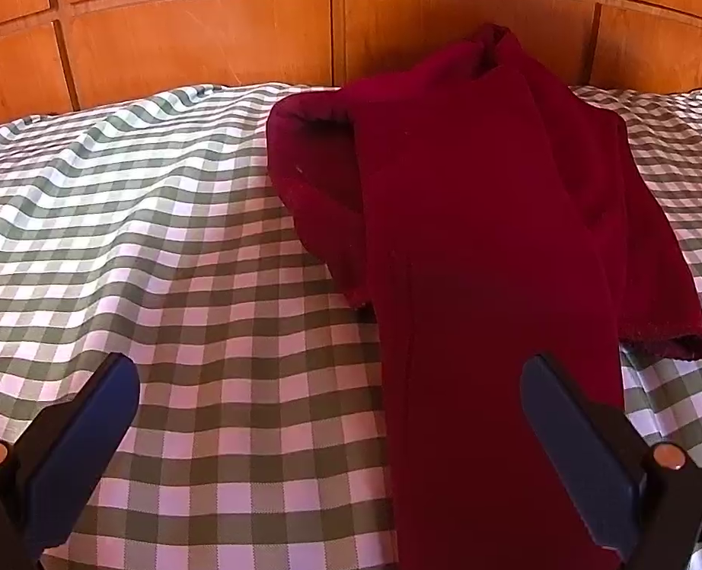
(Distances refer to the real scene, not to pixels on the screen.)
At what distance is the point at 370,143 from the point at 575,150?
6.96 inches

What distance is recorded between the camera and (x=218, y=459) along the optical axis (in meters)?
0.193

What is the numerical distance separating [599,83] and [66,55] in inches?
32.05

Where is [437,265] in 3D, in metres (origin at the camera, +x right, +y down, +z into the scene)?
(0.041, -0.009, 0.221)

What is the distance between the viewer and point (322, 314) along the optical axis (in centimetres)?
25.9

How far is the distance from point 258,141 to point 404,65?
0.952 ft

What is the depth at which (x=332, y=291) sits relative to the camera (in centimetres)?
27.4

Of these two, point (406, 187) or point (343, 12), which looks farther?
point (343, 12)

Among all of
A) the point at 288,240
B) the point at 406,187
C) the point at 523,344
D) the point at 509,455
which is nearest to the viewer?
the point at 509,455

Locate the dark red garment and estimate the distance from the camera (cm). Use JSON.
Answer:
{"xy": [480, 266], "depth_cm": 22.0}

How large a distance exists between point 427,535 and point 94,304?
0.734 feet

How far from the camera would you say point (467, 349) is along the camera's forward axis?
0.195 metres

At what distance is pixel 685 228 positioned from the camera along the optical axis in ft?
1.056

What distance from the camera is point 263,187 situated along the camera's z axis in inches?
14.25

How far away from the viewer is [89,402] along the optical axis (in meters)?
0.081

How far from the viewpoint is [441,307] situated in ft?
0.682

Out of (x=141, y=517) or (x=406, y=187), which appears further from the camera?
(x=406, y=187)

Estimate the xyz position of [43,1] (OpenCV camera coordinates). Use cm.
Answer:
(-41.9, -37.4, 44.5)
